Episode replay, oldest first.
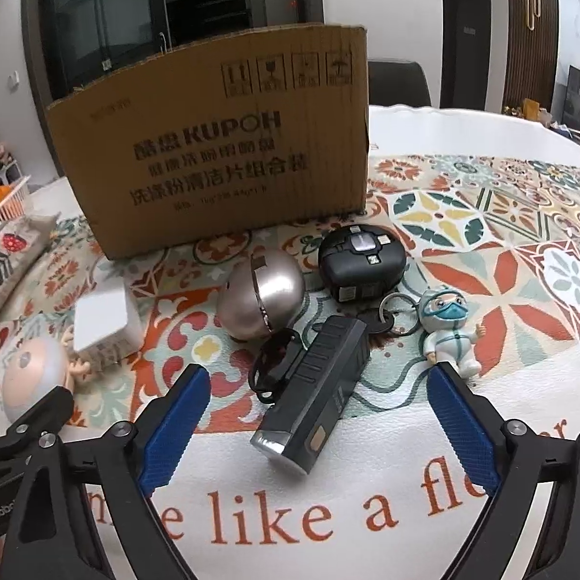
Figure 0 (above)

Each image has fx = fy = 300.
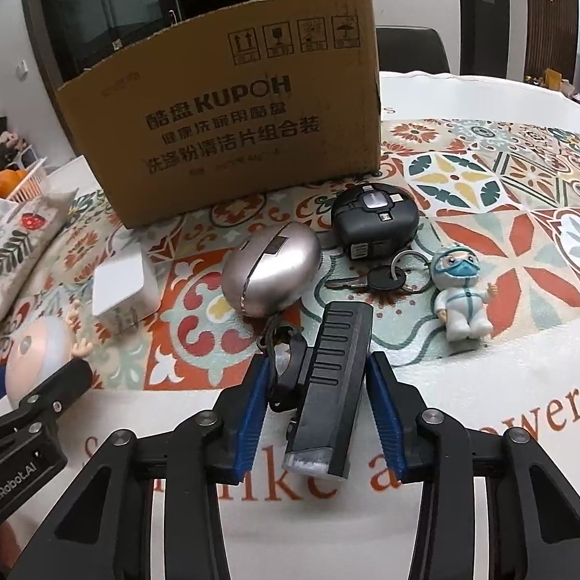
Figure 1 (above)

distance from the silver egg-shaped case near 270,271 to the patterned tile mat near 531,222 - 0.19 metres
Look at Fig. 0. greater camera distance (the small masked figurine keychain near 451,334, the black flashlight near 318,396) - The small masked figurine keychain
